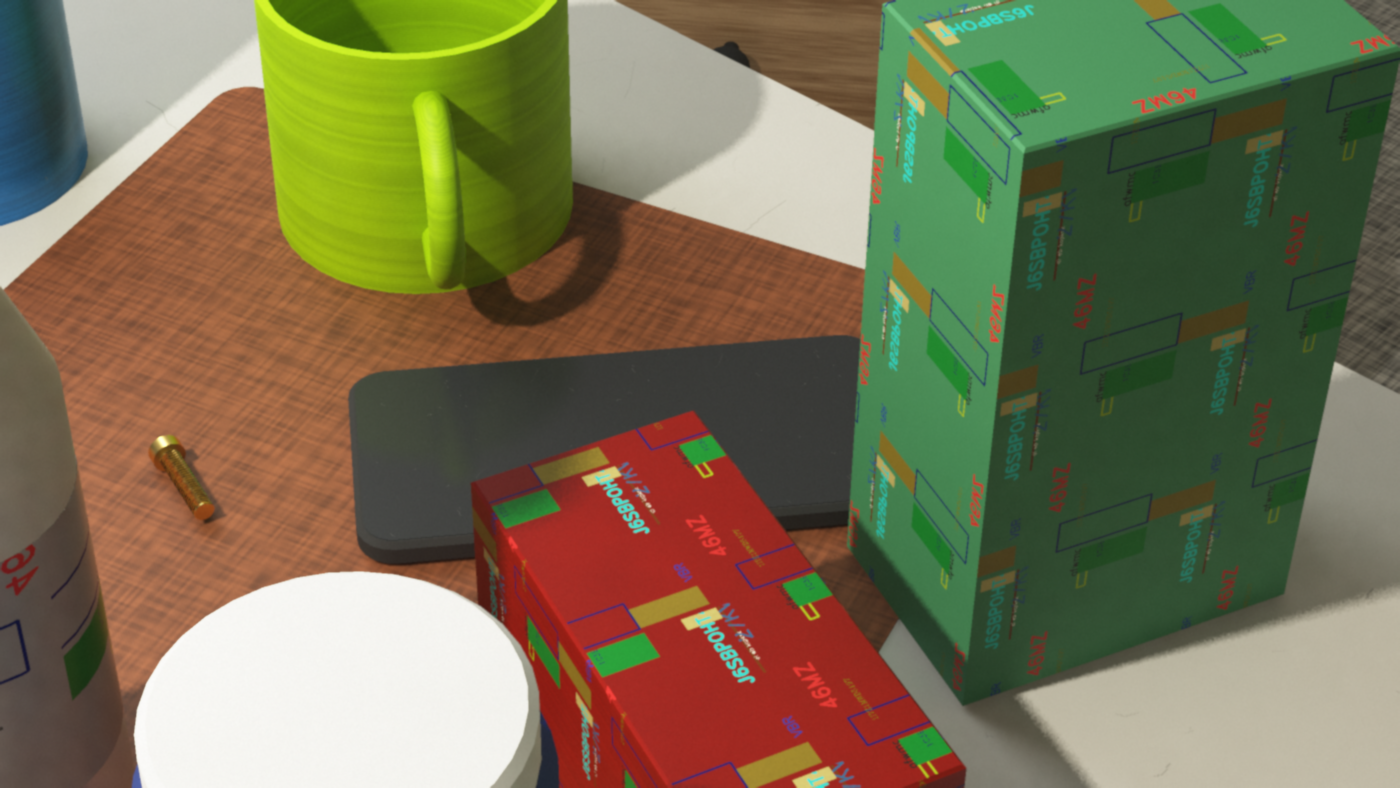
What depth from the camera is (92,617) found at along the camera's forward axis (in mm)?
580

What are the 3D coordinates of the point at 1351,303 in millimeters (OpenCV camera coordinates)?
(481, -67, 1977)

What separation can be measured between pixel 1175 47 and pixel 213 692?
10.15 inches

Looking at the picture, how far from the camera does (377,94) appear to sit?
29.46 inches

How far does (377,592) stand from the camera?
49.3 cm

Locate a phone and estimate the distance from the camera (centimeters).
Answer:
[587, 400], 74.6 centimeters

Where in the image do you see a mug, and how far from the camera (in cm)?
(418, 136), 73.7 cm

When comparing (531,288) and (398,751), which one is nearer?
(398,751)

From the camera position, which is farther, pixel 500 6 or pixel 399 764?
pixel 500 6

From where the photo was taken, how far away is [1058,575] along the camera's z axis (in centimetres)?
65.4

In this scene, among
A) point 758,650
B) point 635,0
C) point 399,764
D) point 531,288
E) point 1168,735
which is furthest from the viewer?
point 635,0

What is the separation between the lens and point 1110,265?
1.945ft

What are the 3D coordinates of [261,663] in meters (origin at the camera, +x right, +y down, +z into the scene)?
(-0.079, 0.048, 0.479)

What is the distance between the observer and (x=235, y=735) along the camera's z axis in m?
0.466

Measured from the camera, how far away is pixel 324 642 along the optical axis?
483 mm

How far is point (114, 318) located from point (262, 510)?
0.320ft

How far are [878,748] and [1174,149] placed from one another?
0.144 meters

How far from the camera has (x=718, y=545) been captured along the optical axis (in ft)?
2.014

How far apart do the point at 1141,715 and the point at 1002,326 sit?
131mm
